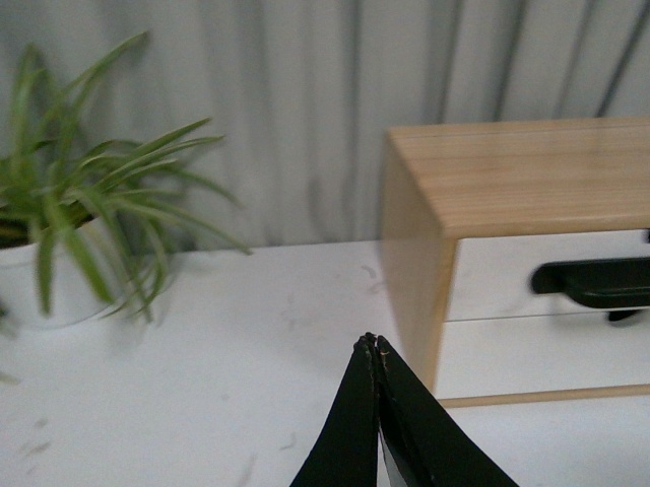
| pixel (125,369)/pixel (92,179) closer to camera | pixel (125,369) |
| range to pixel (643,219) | 0.288 m |
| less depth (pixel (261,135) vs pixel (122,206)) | pixel (122,206) |
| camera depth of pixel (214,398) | 0.412 m |
